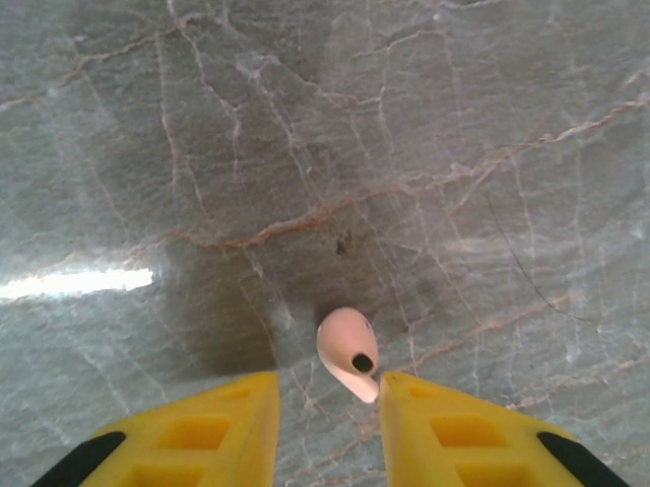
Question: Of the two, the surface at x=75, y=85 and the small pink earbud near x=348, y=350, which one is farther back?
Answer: The small pink earbud near x=348, y=350, it's more distant.

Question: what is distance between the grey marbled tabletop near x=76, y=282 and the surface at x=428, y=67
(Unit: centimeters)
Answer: Just about 8.3 cm.

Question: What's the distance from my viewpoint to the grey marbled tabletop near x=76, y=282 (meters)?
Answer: Looks like 0.081 m.

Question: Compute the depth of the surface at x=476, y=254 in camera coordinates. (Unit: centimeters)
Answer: Around 9.8 cm.

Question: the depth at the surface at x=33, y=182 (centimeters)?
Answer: That's 7.1 cm.

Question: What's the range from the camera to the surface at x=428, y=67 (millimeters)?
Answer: It's 76 mm away.

